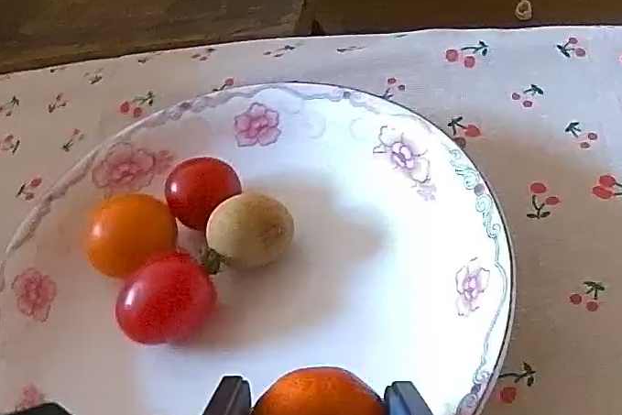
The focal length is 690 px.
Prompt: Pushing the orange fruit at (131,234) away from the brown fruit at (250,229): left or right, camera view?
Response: left

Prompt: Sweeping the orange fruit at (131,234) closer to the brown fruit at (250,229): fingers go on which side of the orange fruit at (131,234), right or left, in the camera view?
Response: left

